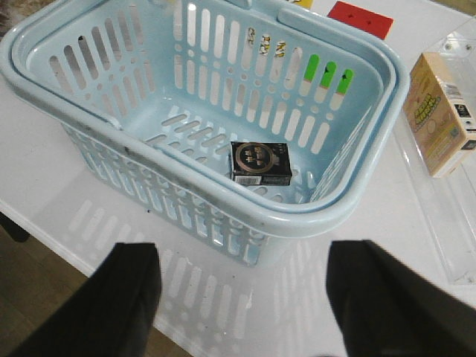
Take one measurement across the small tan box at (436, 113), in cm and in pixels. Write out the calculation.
True size: about 8.1 cm
Endpoints: (410, 125), (464, 101)
Apparent size = sqrt((464 - 410)^2 + (125 - 101)^2) = 59 px
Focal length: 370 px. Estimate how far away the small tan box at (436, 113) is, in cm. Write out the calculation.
Depth = focal length * true size / apparent size = 370 * 8.1 / 59 = 50.8 cm
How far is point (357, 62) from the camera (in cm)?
35.4
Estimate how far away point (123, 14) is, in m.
0.40
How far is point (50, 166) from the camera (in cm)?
45.6
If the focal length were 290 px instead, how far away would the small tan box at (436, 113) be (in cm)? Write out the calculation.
Depth = focal length * true size / apparent size = 290 * 8.1 / 59 = 39.8 cm
